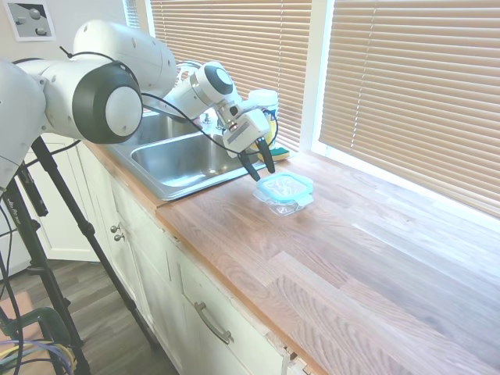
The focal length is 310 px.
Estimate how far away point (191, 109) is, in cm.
79.5
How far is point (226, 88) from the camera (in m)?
0.78
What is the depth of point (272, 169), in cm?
83.7
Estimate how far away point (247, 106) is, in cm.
80.2
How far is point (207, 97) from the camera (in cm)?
77.1
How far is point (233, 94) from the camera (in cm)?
84.7
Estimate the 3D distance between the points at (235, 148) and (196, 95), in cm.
20.4
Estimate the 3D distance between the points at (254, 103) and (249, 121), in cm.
5.1
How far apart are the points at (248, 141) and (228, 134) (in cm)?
9.5
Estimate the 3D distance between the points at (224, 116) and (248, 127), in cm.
7.7
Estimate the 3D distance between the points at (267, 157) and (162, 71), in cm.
35.9
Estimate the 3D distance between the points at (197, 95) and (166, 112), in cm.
8.5
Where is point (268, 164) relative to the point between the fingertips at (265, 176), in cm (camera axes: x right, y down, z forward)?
0.6, -3.0, -4.8
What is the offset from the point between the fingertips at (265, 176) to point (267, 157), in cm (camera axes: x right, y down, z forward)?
0.4, -4.9, -4.8
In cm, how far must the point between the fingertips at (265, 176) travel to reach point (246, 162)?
7.3
